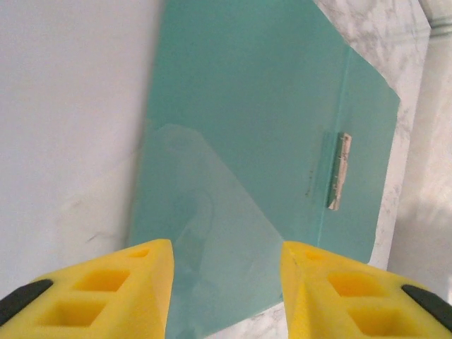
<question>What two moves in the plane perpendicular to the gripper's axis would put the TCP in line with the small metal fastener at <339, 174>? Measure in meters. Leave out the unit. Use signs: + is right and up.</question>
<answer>[+0.141, -0.108]</answer>
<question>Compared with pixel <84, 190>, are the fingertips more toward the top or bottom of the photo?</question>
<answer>bottom</answer>
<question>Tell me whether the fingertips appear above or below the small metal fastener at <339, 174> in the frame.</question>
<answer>below</answer>
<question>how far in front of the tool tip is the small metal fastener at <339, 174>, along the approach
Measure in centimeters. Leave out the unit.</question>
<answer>23.9</answer>
